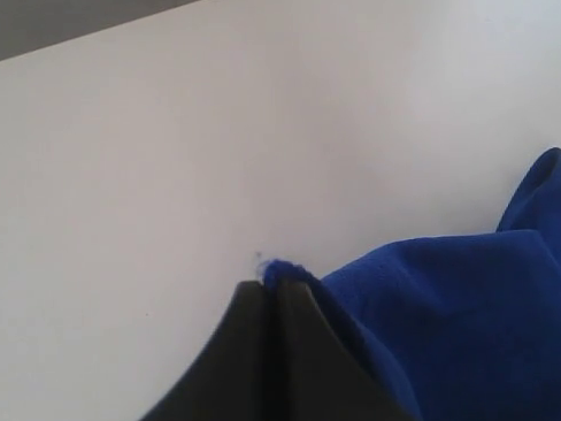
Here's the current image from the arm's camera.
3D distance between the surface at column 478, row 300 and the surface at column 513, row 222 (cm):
7
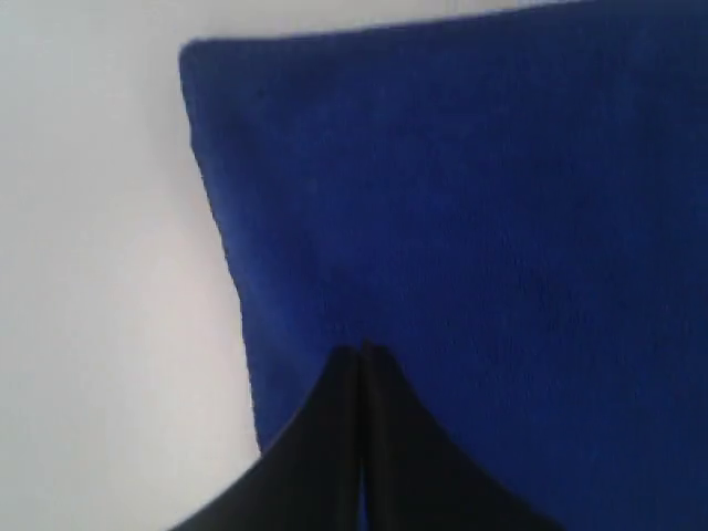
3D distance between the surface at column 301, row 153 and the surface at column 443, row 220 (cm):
5
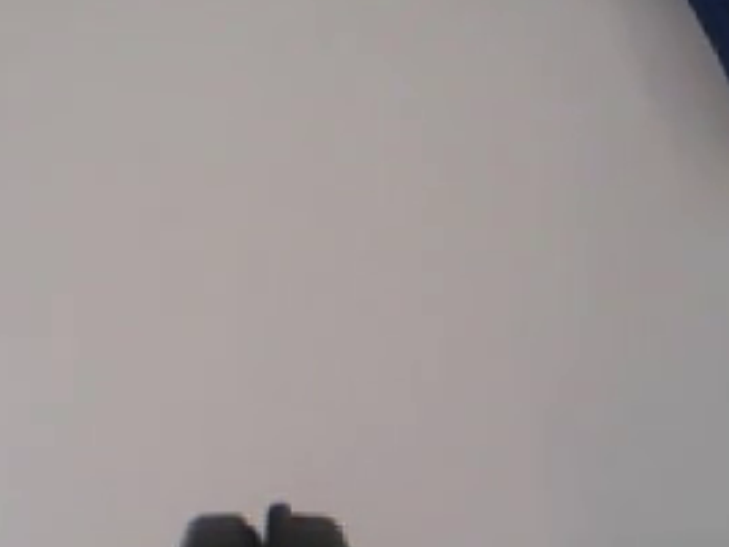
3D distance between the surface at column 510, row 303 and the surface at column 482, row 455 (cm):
5
